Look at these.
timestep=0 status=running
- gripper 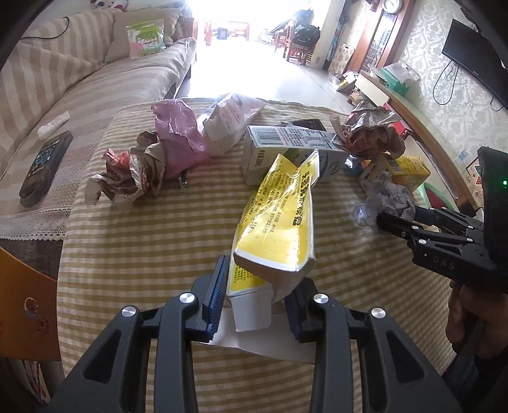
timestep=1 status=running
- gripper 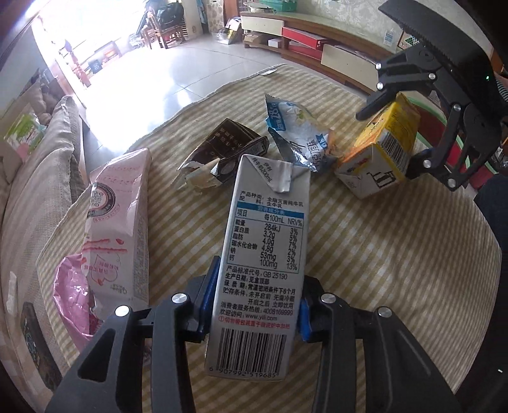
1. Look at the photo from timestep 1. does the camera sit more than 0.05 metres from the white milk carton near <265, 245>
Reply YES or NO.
YES.
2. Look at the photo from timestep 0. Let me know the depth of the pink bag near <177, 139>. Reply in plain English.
Looking through the camera, the pink bag near <177, 139> is about 0.152 metres away.
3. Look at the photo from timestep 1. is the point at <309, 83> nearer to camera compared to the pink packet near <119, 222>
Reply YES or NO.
NO.
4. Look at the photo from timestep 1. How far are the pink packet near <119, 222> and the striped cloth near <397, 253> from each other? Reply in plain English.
The distance separating the pink packet near <119, 222> and the striped cloth near <397, 253> is roughly 0.222 metres.
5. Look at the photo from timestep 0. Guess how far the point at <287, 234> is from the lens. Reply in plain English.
In camera coordinates, the point at <287, 234> has a depth of 0.082 metres.
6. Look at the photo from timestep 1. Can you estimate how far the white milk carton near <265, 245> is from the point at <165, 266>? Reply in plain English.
A straight line from the point at <165, 266> to the white milk carton near <265, 245> would be 0.099 metres long.
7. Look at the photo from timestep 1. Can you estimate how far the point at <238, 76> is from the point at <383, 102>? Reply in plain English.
Measured in 3D, the distance from the point at <383, 102> to the point at <238, 76> is 1.249 metres.
